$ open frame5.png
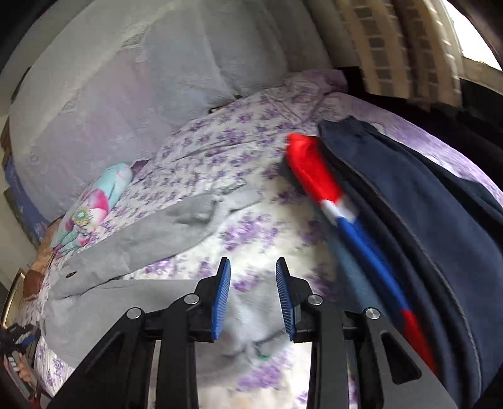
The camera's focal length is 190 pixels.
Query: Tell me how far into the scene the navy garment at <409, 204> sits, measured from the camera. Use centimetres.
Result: 14.4 centimetres
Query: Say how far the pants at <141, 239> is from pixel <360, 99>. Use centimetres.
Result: 67.3 centimetres
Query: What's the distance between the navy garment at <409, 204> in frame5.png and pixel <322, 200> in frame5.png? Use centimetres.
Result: 9.8 centimetres
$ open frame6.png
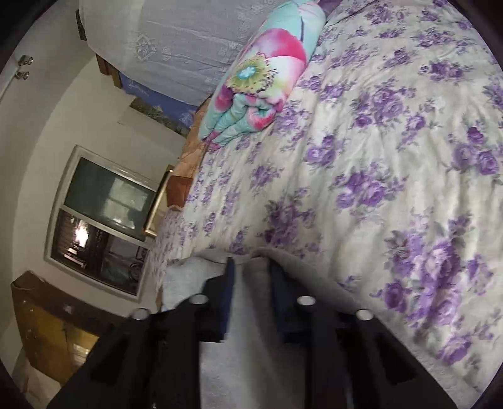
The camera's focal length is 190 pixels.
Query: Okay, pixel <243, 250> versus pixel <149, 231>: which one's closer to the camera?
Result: pixel <243, 250>
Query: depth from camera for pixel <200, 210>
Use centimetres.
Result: 47.8 centimetres
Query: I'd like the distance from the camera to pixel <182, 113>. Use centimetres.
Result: 123.3 centimetres
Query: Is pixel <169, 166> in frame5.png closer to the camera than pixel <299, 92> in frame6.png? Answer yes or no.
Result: no
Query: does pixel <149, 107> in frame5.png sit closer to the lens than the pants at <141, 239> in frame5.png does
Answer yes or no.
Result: no
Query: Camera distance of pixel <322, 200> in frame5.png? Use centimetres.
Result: 20.4 centimetres
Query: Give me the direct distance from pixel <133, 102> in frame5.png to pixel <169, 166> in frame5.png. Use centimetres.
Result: 36.8 centimetres
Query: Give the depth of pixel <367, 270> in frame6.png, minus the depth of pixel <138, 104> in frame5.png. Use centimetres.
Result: -51.4 centimetres
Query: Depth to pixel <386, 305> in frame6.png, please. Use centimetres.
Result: 9.0 centimetres
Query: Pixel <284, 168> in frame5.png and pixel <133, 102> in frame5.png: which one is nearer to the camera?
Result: pixel <284, 168> in frame5.png
